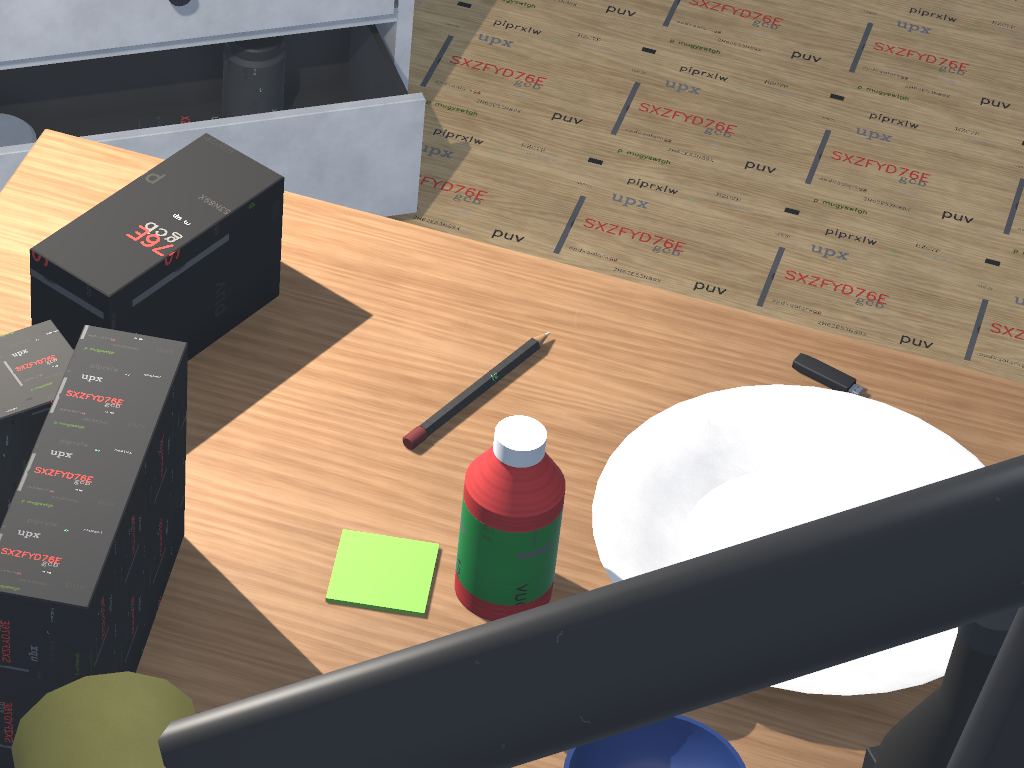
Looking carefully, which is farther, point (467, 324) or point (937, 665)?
point (467, 324)

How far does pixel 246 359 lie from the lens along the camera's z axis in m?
2.058

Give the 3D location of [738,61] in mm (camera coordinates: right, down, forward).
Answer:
(256, -365, 3636)

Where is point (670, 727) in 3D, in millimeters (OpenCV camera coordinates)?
(90, 195, 1826)

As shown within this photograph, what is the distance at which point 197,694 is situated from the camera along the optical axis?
6.041ft

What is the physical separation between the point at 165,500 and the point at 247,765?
73.5 cm

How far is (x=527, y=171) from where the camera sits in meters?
3.455

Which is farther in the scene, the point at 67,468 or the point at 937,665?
the point at 937,665

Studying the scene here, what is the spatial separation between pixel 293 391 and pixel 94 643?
36.9 cm

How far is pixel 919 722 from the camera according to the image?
1.571m

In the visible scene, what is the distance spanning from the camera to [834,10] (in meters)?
3.727

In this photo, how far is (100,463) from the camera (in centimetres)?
175.2

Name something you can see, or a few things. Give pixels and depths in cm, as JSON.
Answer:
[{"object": "bottle", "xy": [510, 523], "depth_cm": 184.9}, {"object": "pencil", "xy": [473, 392], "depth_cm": 203.9}]

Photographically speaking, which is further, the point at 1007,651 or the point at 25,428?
the point at 25,428

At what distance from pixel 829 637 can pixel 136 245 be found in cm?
92.7

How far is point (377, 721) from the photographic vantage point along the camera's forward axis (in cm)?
112.6

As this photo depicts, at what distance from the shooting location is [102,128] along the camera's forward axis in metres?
3.417

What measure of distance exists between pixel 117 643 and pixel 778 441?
47.4 centimetres
